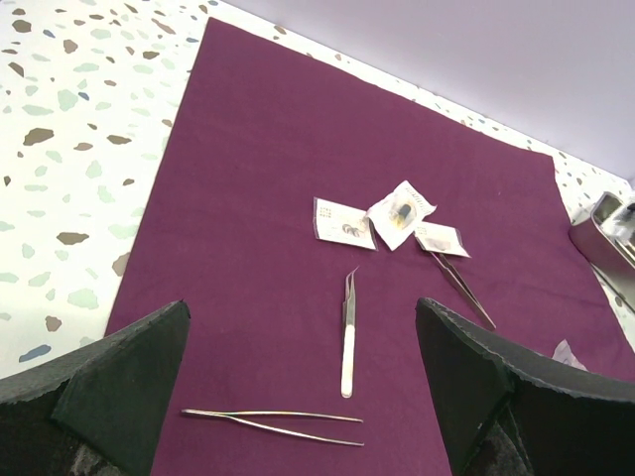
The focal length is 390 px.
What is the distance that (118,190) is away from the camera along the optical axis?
1.034ft

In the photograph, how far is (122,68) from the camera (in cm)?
38.8

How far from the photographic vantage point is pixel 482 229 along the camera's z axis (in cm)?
50.4

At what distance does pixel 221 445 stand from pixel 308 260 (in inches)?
6.56

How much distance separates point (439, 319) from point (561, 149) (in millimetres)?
825

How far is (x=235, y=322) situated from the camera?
0.975ft

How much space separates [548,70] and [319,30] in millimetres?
387

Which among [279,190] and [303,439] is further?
[279,190]

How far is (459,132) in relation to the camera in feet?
2.029

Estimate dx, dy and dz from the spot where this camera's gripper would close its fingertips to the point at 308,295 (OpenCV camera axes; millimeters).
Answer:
(-6, 23, 190)

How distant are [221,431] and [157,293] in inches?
4.24

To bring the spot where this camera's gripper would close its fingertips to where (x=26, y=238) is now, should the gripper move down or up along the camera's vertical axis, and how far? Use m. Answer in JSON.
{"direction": "up", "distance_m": 0.026}

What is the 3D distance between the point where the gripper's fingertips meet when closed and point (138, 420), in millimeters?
66

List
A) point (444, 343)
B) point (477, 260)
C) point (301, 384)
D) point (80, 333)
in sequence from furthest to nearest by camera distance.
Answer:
1. point (477, 260)
2. point (301, 384)
3. point (80, 333)
4. point (444, 343)

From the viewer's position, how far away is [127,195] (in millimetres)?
316

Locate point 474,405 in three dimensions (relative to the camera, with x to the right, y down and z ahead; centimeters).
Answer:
(3.7, 4.0, 9.4)

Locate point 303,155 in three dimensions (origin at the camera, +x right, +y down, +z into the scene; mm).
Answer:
(-23, -96, 431)

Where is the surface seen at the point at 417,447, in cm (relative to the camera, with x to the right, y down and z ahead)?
(7.5, 16.5, 30.7)

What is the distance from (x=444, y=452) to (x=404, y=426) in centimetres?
4.1

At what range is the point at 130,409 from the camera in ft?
0.330

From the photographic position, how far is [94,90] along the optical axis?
0.359m

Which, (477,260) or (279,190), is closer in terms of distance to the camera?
(279,190)

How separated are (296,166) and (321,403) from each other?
0.241 meters

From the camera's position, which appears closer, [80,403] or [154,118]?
[80,403]

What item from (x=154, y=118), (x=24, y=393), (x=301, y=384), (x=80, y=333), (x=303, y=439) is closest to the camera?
(x=24, y=393)

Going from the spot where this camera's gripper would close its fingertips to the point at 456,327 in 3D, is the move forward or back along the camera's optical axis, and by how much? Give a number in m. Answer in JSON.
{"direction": "back", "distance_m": 0.039}

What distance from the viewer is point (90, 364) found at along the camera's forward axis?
0.282ft
